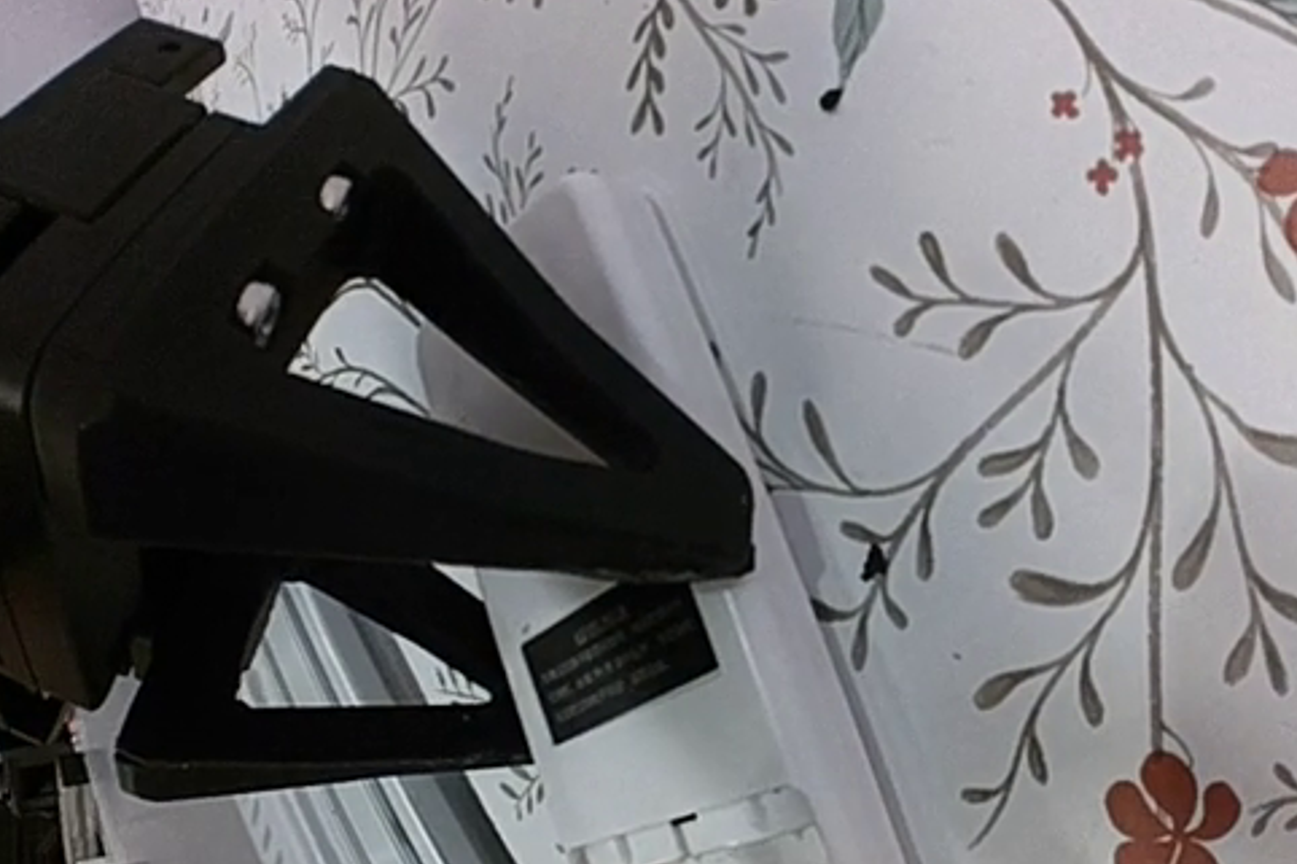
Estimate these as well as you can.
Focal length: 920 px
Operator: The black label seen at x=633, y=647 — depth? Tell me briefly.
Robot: Somewhere near 129 mm.
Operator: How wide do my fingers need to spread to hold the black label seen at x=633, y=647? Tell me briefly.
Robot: Approximately 16 mm.
